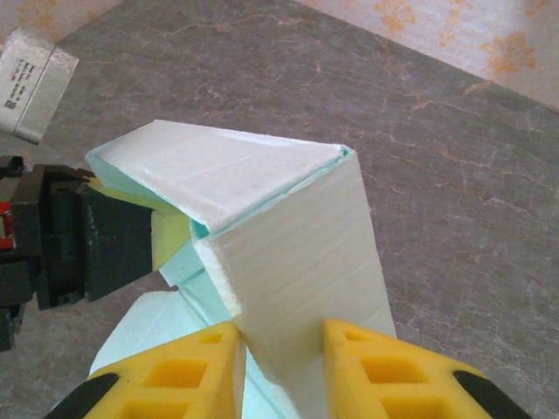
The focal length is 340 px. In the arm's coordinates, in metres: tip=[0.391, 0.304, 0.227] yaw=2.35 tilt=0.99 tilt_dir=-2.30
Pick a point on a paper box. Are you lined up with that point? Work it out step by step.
Paper box: at (306, 270)
Where the gripper would land, going straight down: (284, 335)
Offset right in the image ≈ 0.006 m
Offset up in the image ≈ 0.013 m
Image right, in the arm's axes = (cos(yaw), sin(yaw)) = (cos(2.35), sin(2.35)) = (-0.703, 0.711)
Image up, in the arm's axes = (-sin(yaw), cos(yaw)) = (-0.711, -0.703)
Move = offset right · image right + offset up · image up = 0.006 · (-0.703, 0.711) + 0.013 · (-0.711, -0.703) = (-0.013, -0.005) m
New position = tip + move = (0.391, 0.304) + (-0.013, -0.005) = (0.378, 0.299) m
Length of the move = √((-0.013)² + (-0.005)²) = 0.014 m
Lined up (within 0.02 m)? 0.014 < 0.02, so yes
